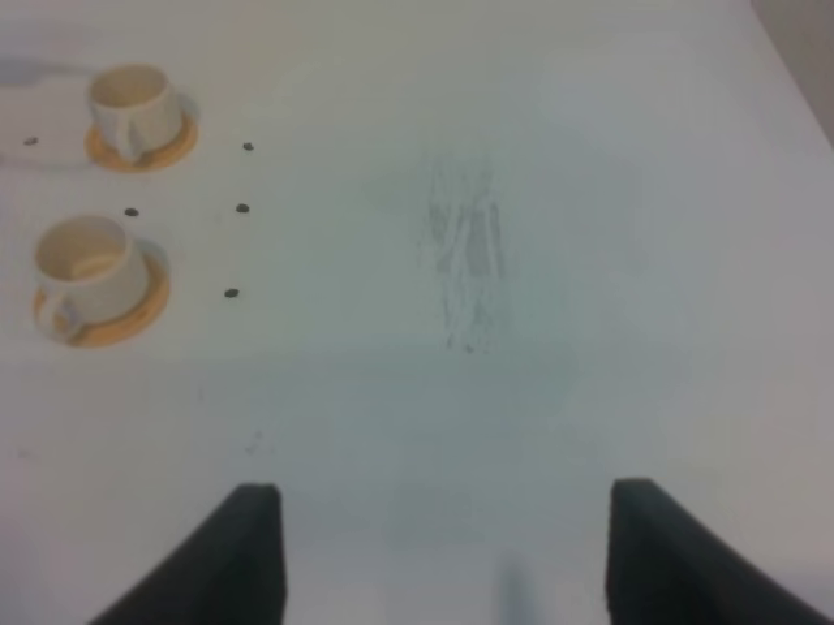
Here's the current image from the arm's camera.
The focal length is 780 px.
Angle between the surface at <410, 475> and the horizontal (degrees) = 0
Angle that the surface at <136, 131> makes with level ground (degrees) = 89
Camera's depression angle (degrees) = 50
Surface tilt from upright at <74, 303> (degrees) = 2
